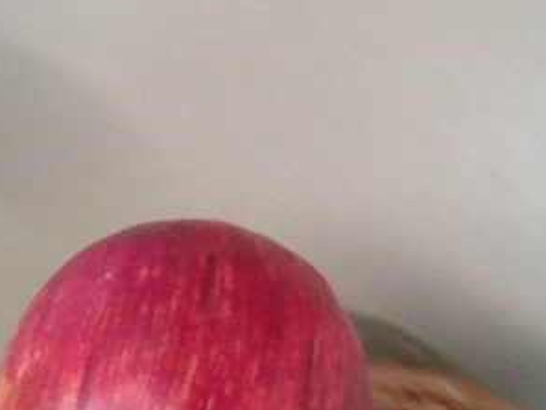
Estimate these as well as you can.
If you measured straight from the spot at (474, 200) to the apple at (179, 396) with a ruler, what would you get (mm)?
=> 286mm
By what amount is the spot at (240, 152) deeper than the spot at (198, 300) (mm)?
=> 246mm
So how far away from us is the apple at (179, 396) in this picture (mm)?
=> 107mm
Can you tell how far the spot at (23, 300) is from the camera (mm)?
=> 377mm
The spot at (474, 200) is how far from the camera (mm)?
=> 367mm
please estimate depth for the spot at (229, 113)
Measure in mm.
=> 358mm
